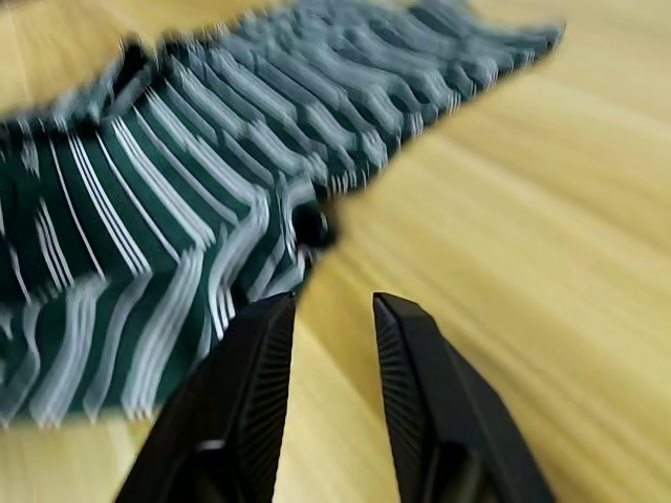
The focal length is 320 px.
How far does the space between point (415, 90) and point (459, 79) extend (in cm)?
3.3

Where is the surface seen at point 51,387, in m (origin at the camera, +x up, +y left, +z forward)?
(-0.055, 0.133, 0.148)

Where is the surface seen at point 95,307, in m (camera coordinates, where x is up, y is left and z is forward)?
(-0.019, 0.123, 0.163)

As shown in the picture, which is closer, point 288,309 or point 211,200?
point 288,309

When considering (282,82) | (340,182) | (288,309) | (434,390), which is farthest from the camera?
(282,82)

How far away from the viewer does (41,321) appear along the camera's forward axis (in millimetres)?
164

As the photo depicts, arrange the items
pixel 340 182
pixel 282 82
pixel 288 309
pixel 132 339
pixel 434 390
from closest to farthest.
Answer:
pixel 434 390 → pixel 288 309 → pixel 132 339 → pixel 340 182 → pixel 282 82

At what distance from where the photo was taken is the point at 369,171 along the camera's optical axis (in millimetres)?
199

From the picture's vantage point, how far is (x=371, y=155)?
203 mm

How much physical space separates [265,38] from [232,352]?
353 millimetres

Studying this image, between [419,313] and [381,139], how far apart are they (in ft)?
0.536

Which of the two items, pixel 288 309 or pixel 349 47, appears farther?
pixel 349 47

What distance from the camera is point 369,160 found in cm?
20.3

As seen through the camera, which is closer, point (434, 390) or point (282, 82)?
point (434, 390)

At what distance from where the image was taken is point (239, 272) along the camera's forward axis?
0.533ft

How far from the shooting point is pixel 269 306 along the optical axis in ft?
0.272

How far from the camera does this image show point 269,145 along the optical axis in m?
0.222

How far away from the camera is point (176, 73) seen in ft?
0.996

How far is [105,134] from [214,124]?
0.331 ft

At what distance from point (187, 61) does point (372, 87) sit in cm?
20.4

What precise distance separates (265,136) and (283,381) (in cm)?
19.7

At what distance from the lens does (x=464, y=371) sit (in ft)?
0.207

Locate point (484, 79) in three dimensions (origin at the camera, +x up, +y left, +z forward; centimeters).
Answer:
(13.5, -10.5, 22.5)
